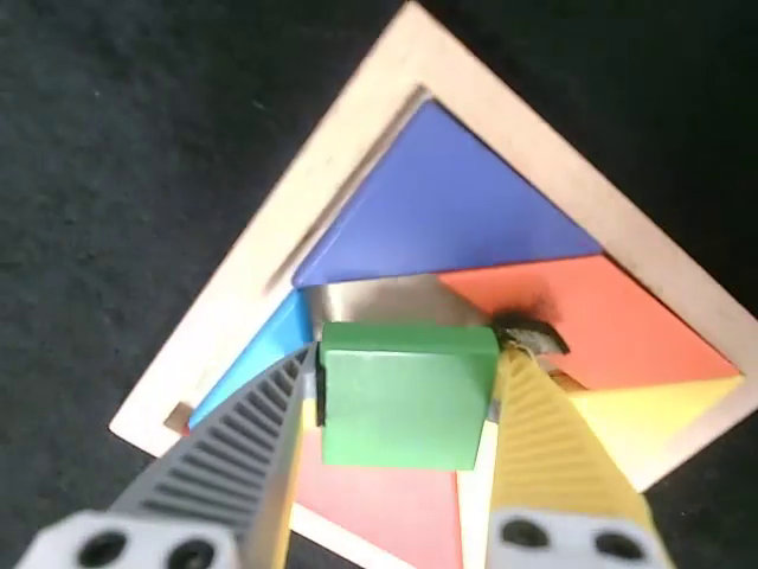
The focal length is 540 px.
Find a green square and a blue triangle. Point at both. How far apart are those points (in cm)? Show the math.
Green square: at (409, 388), depth ≈ 11.0 cm
Blue triangle: at (441, 206), depth ≈ 10.6 cm
Offset across the image ≈ 3.7 cm
Depth offset = 11.0 − 10.6 = 0.4 cm
Total distance = √(offset across the image² + depth offset²) = √(3.7² + 0.4²) = 3.7 cm
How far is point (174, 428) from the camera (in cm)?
13.5
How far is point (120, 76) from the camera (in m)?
0.100
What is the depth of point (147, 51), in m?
0.098
